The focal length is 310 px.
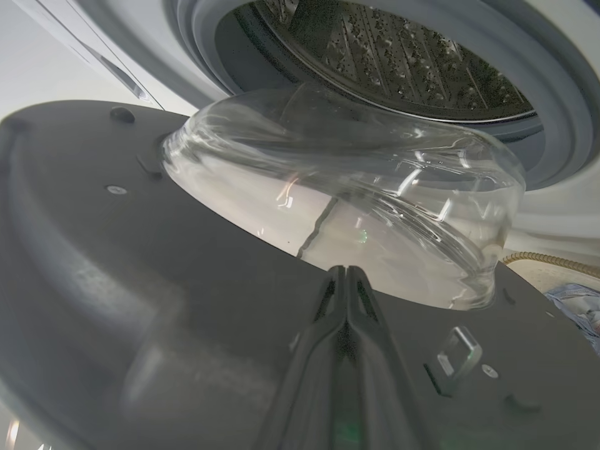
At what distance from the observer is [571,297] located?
39.1 cm

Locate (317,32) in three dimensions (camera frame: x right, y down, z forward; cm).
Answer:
(2.3, -24.2, 38.6)

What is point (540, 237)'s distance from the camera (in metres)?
0.385

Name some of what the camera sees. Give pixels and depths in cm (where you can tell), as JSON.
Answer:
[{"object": "grey gasket", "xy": [574, 106], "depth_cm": 13.2}, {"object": "steel drum", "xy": [405, 55]}, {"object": "clear glass bowl", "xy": [343, 200]}]

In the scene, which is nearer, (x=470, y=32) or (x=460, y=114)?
(x=470, y=32)

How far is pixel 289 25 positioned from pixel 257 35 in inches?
2.45

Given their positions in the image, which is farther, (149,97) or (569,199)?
(149,97)

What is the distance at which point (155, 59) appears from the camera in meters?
0.339

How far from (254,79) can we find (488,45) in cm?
26.2

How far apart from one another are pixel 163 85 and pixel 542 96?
1.301 feet

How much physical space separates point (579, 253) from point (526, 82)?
0.347 m

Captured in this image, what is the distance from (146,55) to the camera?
1.099 feet

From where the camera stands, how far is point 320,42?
0.387 meters

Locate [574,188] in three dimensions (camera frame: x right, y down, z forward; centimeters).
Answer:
(23.4, -3.1, 23.4)

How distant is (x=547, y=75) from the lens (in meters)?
0.120

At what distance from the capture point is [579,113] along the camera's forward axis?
136 millimetres

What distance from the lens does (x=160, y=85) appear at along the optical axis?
39.9 cm

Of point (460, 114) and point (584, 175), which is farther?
point (460, 114)
